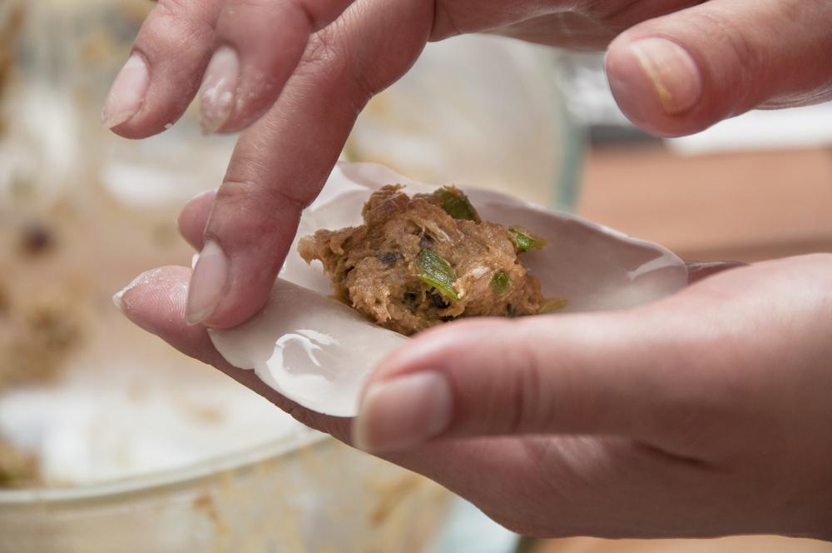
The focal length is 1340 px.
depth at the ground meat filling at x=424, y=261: 23.2 centimetres
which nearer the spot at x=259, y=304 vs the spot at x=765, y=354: the spot at x=765, y=354
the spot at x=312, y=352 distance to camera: 21.5 centimetres
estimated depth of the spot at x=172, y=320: 23.0 centimetres
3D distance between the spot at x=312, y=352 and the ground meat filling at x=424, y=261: 2.9 centimetres
